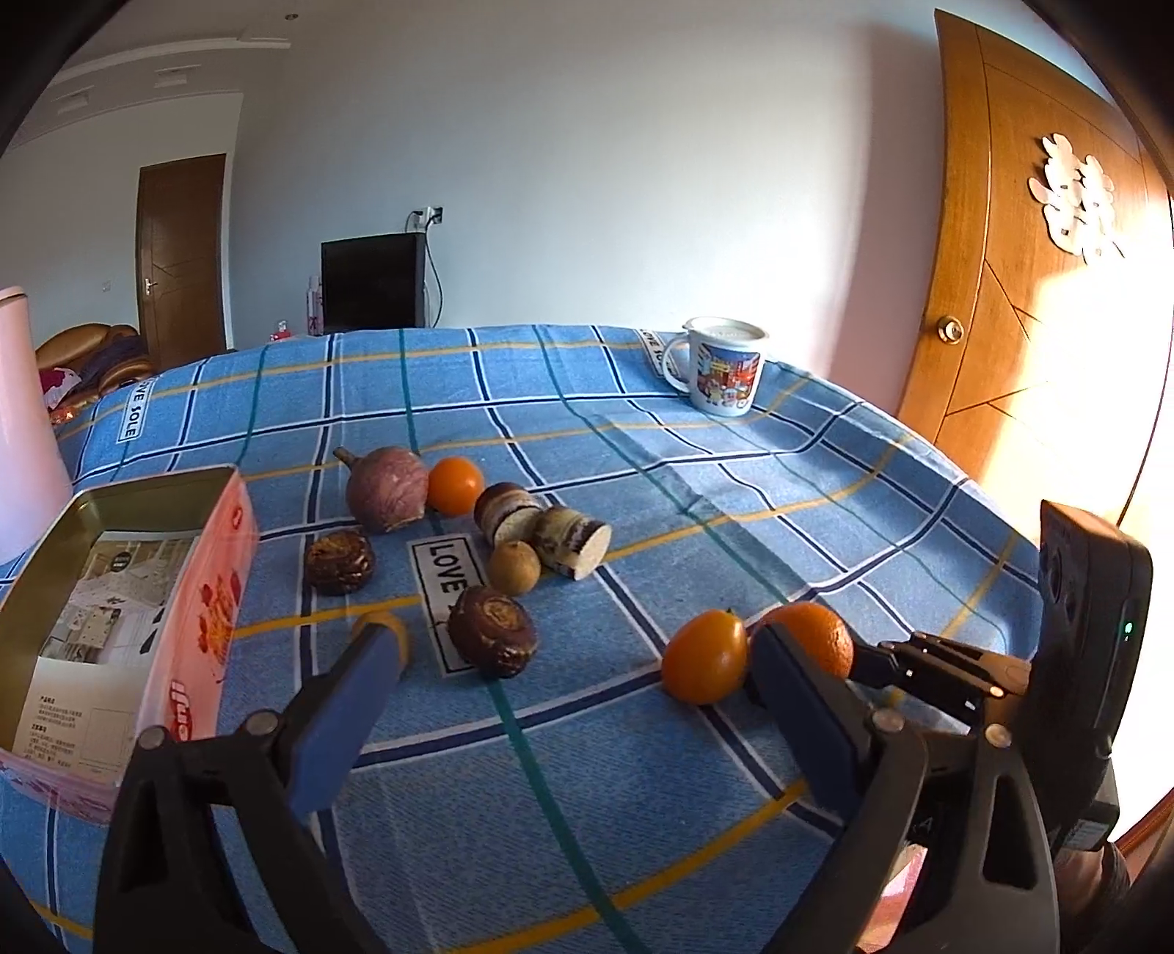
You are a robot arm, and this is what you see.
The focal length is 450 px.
(1) Suppose someone rolled the dark round fruit located at (491, 629) directly at the printed mug. Would it head toward the right or left of the photo?
Solution: right
(2) If a tracker's offset is estimated x minus true x (rightward positive), and it put the estimate on the dark round fruit located at (491, 629) when the truth was the printed mug, is the offset positive or negative?
Solution: negative
(3) If pixel size alone were used to judge real size, would that method overestimate or underestimate the purple bulb relative to the printed mug?
Solution: overestimate
(4) Treating the picture as a map oriented with north at the top, which is further south: the printed mug or the small tan fruit located at (515, 567)?
Solution: the small tan fruit
(5) If you were aiming the camera, would you swing it left or right to put the open pink tin located at (213, 624) dead centre?
Solution: left
(6) Would the printed mug need a longer hook than the small tan fruit located at (515, 567) to pull it in to the camera?
Solution: yes
